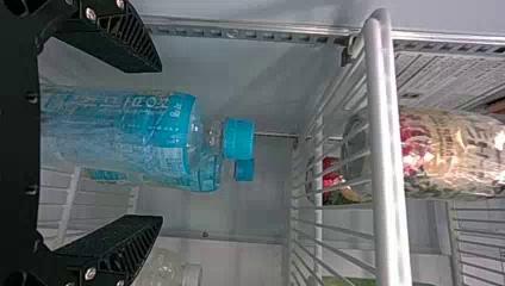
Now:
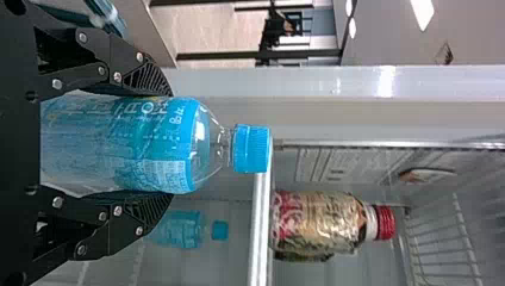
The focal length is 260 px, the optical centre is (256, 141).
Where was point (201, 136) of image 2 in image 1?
moved
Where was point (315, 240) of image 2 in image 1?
[445, 182]
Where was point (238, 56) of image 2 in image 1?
out of view
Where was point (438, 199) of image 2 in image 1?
out of view
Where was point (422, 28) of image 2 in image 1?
out of view
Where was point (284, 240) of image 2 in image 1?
hidden
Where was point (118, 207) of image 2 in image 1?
on the gripper
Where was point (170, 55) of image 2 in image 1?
out of view
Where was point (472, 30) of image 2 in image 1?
out of view
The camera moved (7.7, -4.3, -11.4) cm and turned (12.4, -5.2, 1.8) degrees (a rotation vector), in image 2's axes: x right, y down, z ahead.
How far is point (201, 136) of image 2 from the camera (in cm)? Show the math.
Same point in image 1: it moved, so can't triangulate
Depth by eye ≈ 15.0 cm
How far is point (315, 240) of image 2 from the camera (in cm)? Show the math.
Same point in image 1: (445, 182)
Lens distortion: small
Without the rotation = (445, 182) rotated by (-12.4, 5.2, -1.8) degrees = (500, 241)
Parallax in x = 500 - 315 = 185 px
Pixels from centre = 500 - 256 = 244 px
Depth = (focal length · move right - pixels from centre · move ahead) / parallax = (260 · 7.7 - 244 · (-11.4)) / 185 = (2002 - (-2781.6)) / 185 = 4783.6 / 185 = 25.9 cm
